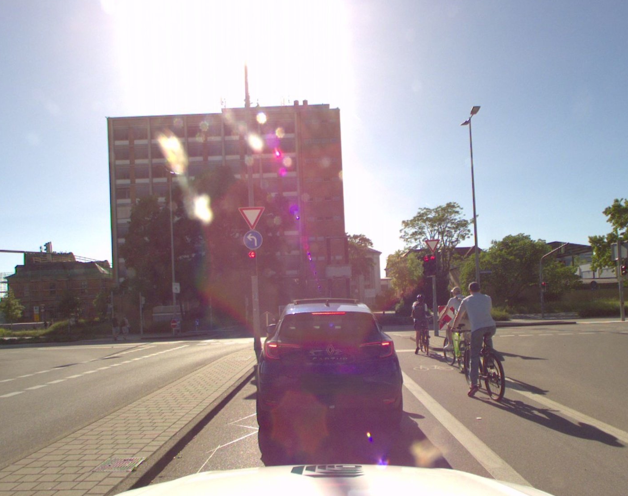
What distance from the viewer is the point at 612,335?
14.7m

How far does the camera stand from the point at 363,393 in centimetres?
474

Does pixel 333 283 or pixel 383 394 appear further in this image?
pixel 333 283

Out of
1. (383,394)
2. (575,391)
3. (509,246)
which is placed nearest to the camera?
(383,394)

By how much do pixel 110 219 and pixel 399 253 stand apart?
53101 millimetres

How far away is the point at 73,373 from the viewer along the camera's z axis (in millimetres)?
11030

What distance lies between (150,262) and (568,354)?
47.6 meters

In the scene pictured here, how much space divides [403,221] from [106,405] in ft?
214

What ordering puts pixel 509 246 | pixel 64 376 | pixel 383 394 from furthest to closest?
pixel 509 246, pixel 64 376, pixel 383 394

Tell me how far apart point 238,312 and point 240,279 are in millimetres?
7161

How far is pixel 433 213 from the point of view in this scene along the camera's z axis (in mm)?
68545

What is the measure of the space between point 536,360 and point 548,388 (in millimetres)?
3559

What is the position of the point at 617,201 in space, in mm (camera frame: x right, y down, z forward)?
(31863, -4716, 45991)

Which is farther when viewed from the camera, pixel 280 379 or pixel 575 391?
pixel 575 391

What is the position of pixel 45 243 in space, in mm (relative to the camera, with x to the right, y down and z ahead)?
(-16750, -199, 27502)

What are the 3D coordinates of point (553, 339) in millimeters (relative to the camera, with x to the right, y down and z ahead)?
(8338, 3160, 14692)

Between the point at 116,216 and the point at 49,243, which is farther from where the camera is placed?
the point at 116,216

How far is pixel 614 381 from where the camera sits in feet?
24.9

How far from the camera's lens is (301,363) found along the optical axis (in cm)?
489

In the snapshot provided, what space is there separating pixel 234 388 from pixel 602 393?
6.00 metres

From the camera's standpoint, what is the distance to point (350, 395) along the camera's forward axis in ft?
15.4

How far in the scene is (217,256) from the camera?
5209cm

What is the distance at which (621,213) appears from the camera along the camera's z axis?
1780 inches
